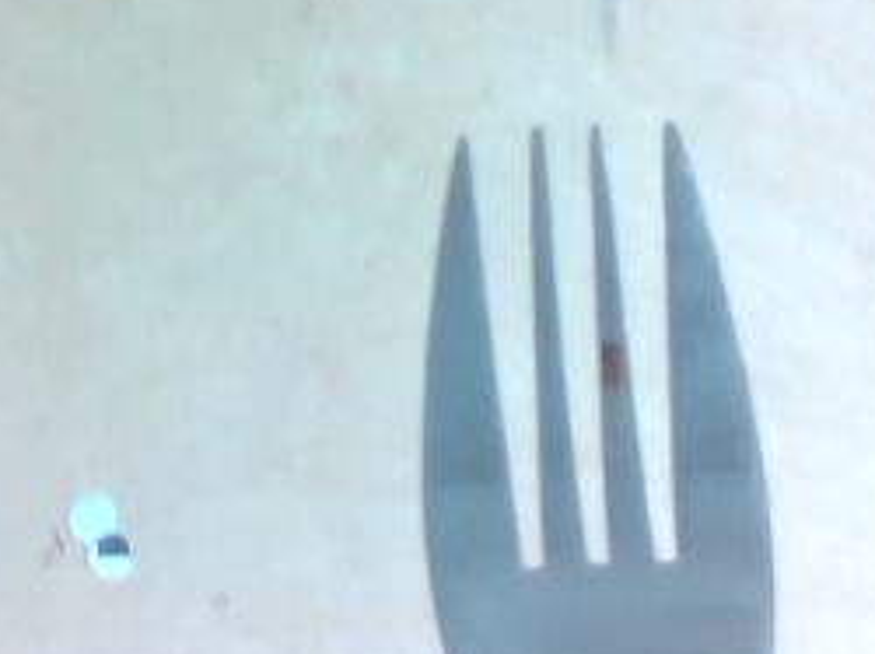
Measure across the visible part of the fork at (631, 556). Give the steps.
Real span ≈ 6.1 cm
Edge pixels: (431, 571), (766, 547)
Span in the image = sqrt((766 - 431)^2 + (571 - 547)^2) = 336 px
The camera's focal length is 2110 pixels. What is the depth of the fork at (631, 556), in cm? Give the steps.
Depth = focal length * real span / span in the image = 2110 * 6.1 / 336 = 38.3 cm
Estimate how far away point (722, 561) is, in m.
0.388
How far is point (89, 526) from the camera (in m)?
0.393
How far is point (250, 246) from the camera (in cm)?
39.8
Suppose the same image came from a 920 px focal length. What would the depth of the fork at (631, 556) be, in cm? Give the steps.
Depth = focal length * real span / span in the image = 920 * 6.1 / 336 = 16.7 cm
